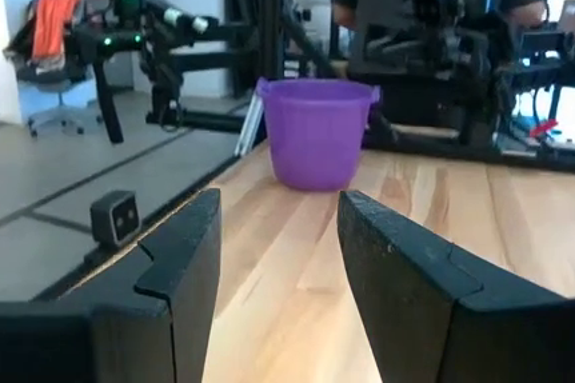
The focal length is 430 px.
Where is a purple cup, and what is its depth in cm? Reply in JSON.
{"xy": [312, 131], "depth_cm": 54.5}
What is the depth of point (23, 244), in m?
2.254
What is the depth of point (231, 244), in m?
0.456
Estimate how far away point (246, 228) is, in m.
0.487
